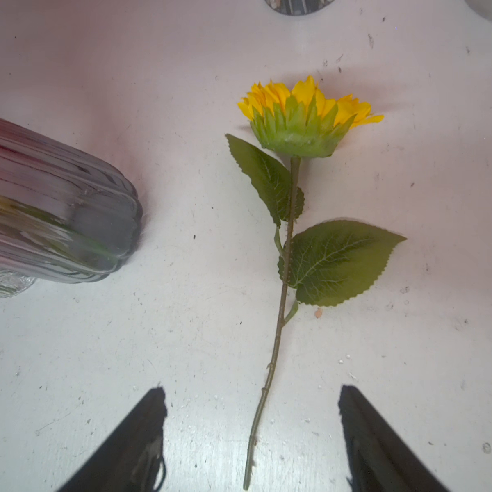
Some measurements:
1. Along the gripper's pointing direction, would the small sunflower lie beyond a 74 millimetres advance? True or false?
True.
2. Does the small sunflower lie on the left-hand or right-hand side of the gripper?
Right.
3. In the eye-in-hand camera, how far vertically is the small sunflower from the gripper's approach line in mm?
Up: 78 millimetres.
